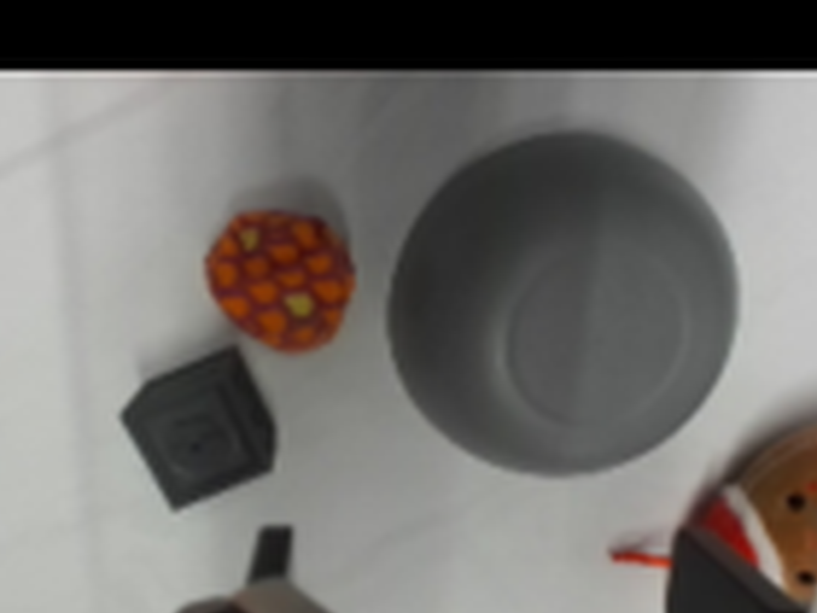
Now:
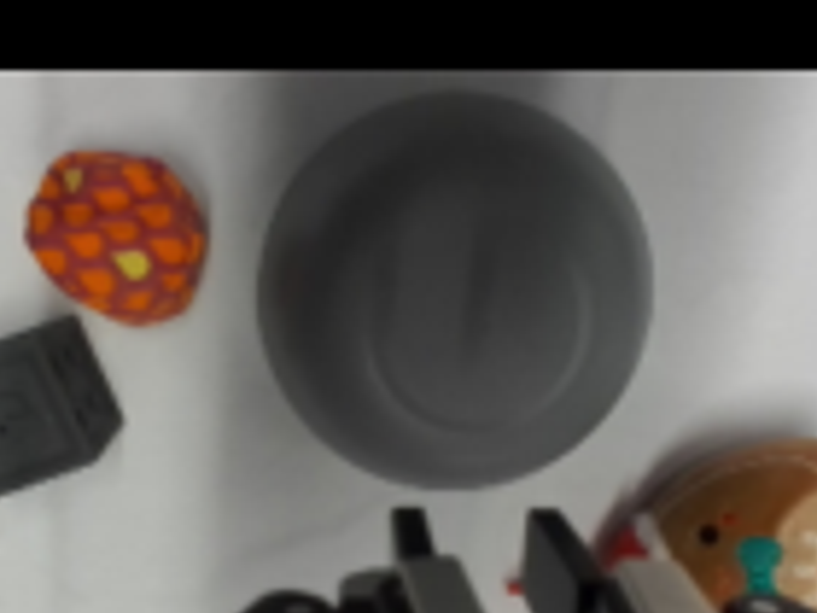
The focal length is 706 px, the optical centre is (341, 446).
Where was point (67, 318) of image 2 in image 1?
[231, 347]
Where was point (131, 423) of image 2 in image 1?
[282, 433]
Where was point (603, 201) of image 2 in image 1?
[696, 224]
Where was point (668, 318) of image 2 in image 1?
[747, 313]
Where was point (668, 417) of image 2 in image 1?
[749, 399]
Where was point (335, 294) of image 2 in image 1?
[471, 318]
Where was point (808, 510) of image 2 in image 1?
out of view
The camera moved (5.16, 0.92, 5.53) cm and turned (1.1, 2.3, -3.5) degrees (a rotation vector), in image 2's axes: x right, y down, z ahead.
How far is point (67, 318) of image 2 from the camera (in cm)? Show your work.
Match in image 1: (231, 347)
Lens distortion: small
Corrected for the turn = (231, 347) rotated by (-1.1, -2.3, 3.5) degrees = (208, 353)
Disparity in x = 208 − 67 = 141 px
Pixels from centre = 208 − 341 = -133 px
Depth = (focal length × move right − pixels from centre × move ahead) / disparity = (706 × 5.16 − (-133) × 5.53) / 141 = (3642.96 − (-735.49)) / 141 = 4378.45 / 141 = 31.1 cm
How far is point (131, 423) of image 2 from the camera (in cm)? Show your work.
Match in image 1: (282, 433)
Lens distortion: small
Corrected for the turn = (282, 433) rotated by (-1.1, -2.3, 3.5) degrees = (254, 442)
Disparity in x = 254 − 131 = 123 px
Pixels from centre = 254 − 341 = -87 px
Depth = (focal length × move right − pixels from centre × move ahead) / disparity = (706 × 5.16 − (-87) × 5.53) / 123 = (3642.96 − (-481.11)) / 123 = 4124.07 / 123 = 33.5 cm
